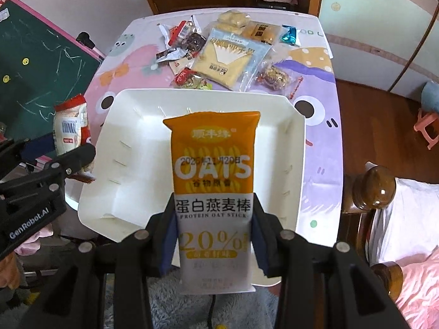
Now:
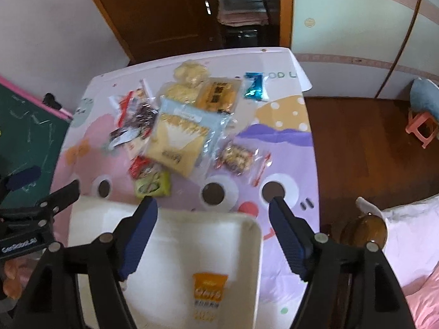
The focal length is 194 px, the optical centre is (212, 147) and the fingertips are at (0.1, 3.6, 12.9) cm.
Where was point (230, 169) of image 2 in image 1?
[269, 84]
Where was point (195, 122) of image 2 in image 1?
[242, 45]
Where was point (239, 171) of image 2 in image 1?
[277, 86]
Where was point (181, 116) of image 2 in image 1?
[229, 41]
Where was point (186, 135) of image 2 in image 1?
[234, 54]
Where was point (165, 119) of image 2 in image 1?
[214, 42]
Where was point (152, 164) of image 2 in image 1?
[199, 74]
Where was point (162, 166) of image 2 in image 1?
[207, 78]
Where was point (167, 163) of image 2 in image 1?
[212, 74]
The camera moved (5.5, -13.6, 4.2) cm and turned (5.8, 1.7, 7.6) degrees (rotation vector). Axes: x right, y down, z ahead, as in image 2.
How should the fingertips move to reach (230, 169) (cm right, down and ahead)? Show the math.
In image 1: (269, 84)
Lens distortion: too large to triangulate
Estimated depth ≈ 33.5 cm
Right of the camera = (x - centre x) × depth / focal length = (230 - 212) × 33.5 / 194 = 3.1 cm
Down from the camera = (y - centre y) × depth / focal length = (169 - 147) × 33.5 / 194 = 3.8 cm
From the fingertips = (right, down, depth) - fingertips = (3.1, 3.8, 33.5) - (0.1, 3.6, 12.9) = (3.0, 0.2, 20.6) cm
Would the fingertips close on that exact spot? no
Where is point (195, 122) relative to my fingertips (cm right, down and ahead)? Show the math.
In image 1: (242, 45)
Lens distortion: too large to triangulate
Estimated depth ≈ 33.8 cm
Right of the camera ≈ -3.1 cm
Down from the camera ≈ -4.5 cm
From the fingertips = (right, down, depth) - fingertips = (-3.1, -4.5, 33.8) - (0.1, 3.6, 12.9) = (-3.2, -8.1, 20.9) cm
Would the fingertips close on that exact spot? no
